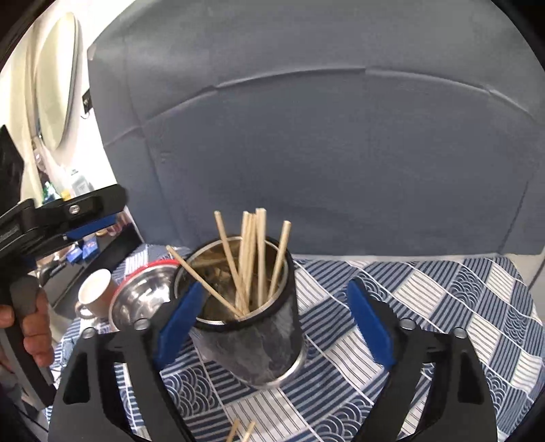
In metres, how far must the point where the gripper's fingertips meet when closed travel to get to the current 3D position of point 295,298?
0.04

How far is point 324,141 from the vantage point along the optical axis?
0.863ft

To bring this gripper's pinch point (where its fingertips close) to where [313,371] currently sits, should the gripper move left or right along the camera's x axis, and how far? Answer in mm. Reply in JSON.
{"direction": "right", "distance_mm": 52}

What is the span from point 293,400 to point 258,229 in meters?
0.21

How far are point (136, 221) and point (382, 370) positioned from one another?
63.4 centimetres

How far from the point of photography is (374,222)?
31.1 centimetres

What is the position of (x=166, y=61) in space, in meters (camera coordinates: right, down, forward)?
(-0.174, -0.275, 0.235)

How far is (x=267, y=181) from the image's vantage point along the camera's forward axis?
1.062 feet

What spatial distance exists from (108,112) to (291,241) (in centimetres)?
51.0

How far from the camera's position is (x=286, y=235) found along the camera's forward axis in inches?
6.87

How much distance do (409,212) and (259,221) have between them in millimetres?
249

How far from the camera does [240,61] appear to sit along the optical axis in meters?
0.22

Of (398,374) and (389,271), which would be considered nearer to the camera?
(398,374)

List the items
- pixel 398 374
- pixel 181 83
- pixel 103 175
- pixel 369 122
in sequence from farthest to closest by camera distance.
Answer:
pixel 103 175, pixel 181 83, pixel 369 122, pixel 398 374

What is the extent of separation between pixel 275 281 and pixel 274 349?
6.1 cm

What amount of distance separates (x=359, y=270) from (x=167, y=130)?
1.379 feet

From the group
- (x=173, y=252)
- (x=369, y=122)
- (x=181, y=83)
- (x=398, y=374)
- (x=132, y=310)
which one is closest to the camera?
(x=398, y=374)

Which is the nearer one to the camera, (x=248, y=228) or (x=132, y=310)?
(x=248, y=228)

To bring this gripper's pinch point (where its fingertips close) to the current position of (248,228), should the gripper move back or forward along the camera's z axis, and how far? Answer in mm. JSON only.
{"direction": "forward", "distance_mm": 68}

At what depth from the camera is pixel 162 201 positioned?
0.42m

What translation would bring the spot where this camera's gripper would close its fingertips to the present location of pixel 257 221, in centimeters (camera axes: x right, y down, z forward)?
(-1.4, -4.1, 6.2)

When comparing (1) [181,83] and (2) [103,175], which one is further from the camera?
(2) [103,175]

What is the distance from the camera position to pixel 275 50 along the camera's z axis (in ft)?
0.67

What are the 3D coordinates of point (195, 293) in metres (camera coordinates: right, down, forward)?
(-0.041, 0.037, 0.105)

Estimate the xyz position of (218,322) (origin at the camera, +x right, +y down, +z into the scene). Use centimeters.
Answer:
(-3.6, 6.5, 12.9)

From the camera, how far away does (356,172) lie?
0.27 m

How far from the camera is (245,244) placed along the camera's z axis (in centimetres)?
19.9
